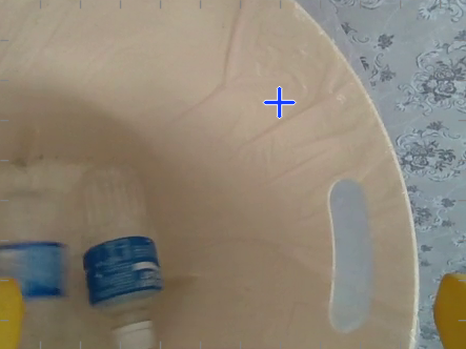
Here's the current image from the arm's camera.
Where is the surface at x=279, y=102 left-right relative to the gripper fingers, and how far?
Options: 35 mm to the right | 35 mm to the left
35 mm to the right
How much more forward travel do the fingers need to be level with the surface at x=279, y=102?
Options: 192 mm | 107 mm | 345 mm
192 mm
